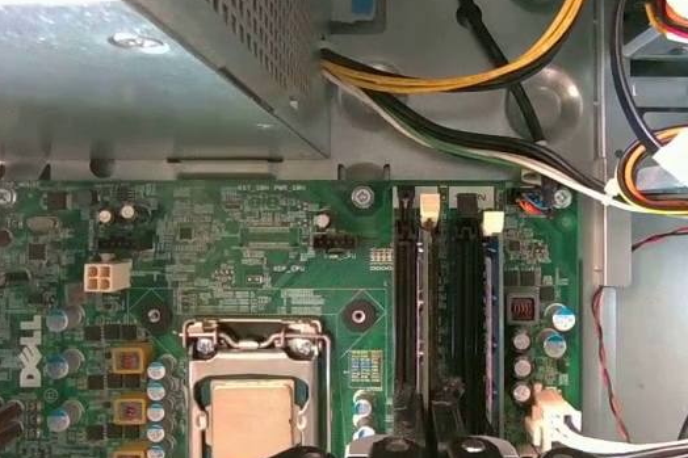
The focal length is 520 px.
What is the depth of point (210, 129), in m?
0.130
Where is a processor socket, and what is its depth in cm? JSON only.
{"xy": [252, 412], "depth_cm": 18.3}
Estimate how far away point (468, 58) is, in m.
0.200
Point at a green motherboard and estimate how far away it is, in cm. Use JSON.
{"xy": [238, 255], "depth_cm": 19.0}
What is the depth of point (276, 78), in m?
0.112
